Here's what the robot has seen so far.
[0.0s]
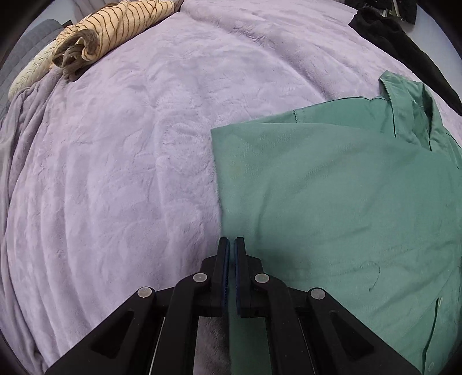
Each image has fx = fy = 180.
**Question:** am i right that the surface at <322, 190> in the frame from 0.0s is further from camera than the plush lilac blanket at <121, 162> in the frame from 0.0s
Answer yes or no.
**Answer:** no

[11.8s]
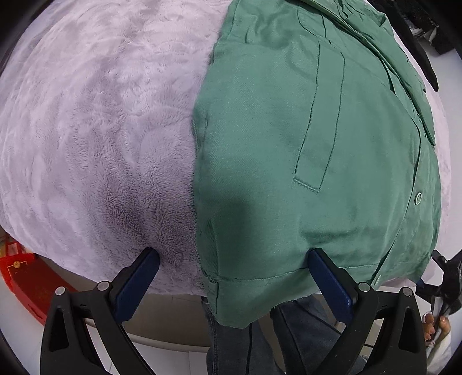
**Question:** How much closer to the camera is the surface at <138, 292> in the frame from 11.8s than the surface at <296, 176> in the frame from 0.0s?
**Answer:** 44 mm

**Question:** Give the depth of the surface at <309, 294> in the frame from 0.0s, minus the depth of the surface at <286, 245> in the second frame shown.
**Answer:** -37 mm

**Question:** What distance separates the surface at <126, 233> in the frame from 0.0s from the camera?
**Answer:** 117 mm

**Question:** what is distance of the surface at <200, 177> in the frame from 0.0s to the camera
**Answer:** 125 mm

